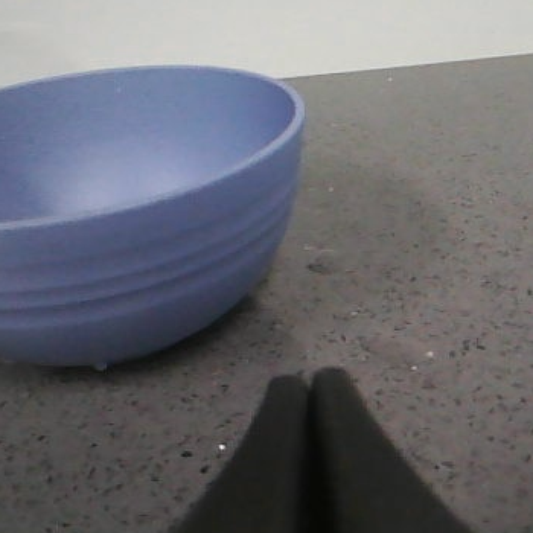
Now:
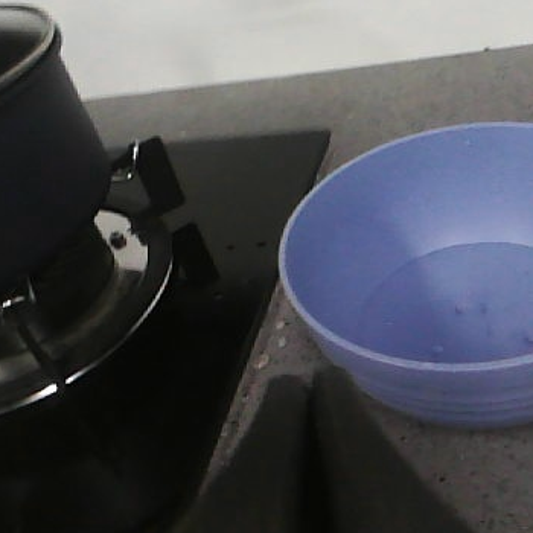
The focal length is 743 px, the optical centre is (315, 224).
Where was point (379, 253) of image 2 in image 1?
[9, 210]
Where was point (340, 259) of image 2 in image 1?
out of view
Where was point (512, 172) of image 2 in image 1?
[164, 118]
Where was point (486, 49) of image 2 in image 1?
hidden
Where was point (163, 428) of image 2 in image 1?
out of view
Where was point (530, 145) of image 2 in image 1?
[181, 88]
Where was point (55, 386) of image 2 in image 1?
out of view
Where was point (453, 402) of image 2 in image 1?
[28, 290]
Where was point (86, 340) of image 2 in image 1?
out of view
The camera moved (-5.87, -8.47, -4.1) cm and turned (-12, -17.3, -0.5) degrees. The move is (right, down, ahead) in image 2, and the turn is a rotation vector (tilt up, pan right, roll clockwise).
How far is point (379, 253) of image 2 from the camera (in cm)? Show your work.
Same point in image 1: (9, 210)
Lens distortion: small
Corrected for the turn = (9, 210) rotated by (12, 17.3, 0.5) degrees = (246, 55)
Shift in y = 55 − 253 = -198 px
Pixels from centre = 55 − 224 = -169 px
Depth = (focal length × move down − pixels from centre × move ahead) / shift = (743 × (-8.47) − (-169) × (-4.1)) / (-198) = (-6293.21 − 692.9) / (-198) = -6986.11 / (-198) = 35.3 cm
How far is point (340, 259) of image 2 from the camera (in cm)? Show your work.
Same point in image 1: out of view, so can't triangulate
Depth ≈ 34.0 cm
